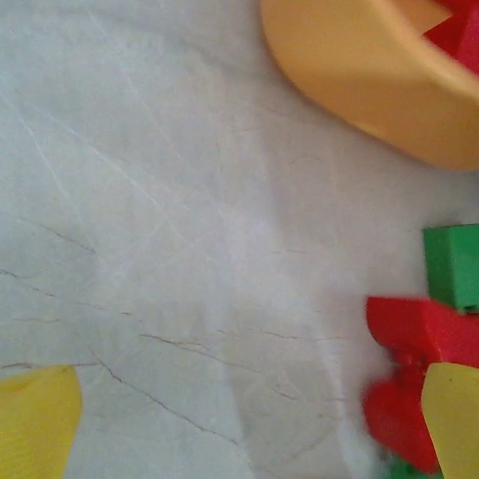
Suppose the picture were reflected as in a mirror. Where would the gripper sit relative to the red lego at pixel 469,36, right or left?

right

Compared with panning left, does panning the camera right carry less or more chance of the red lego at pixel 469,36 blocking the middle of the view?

more

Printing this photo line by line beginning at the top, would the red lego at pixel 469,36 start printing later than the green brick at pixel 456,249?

no

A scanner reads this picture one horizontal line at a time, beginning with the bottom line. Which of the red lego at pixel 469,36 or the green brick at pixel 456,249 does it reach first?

the green brick

